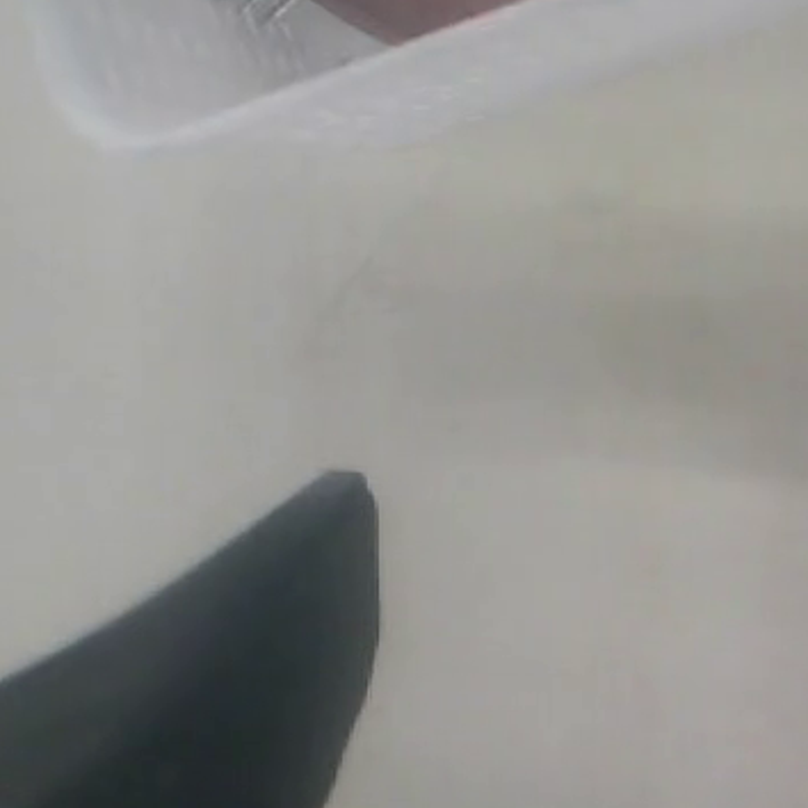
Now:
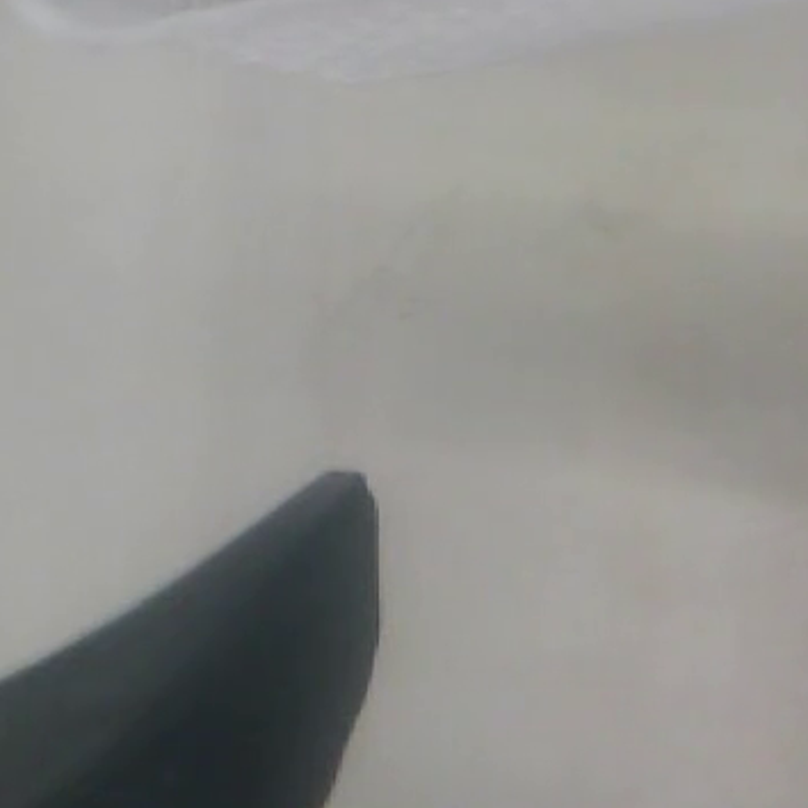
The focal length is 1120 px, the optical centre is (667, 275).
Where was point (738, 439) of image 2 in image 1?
[736, 418]
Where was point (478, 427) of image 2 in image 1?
[474, 419]
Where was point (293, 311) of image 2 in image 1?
[282, 310]
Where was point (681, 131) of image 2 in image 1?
[665, 111]
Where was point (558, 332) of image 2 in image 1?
[550, 319]
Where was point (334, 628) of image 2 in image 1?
on the gripper
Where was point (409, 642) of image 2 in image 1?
[415, 636]
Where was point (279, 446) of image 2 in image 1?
[275, 446]
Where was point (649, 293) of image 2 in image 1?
[640, 275]
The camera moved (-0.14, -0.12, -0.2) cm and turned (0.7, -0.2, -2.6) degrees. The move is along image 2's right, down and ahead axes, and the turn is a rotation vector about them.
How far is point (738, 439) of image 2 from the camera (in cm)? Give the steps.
Same point in image 1: (736, 418)
Lens distortion: small
With the camera's turn undone = (736, 418) rotated by (-0.7, 0.2, 2.6) degrees = (733, 435)
Disparity in x = 733 - 738 = -5 px, too small to triangulate
Estimated depth: about 27.2 cm
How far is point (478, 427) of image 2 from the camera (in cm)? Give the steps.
Same point in image 1: (474, 419)
Lens distortion: small
With the camera's turn undone = (474, 419) rotated by (-0.7, 0.2, 2.6) degrees = (471, 424)
Disparity in x = 471 - 478 = -7 px, too small to triangulate
Estimated depth: about 28.6 cm
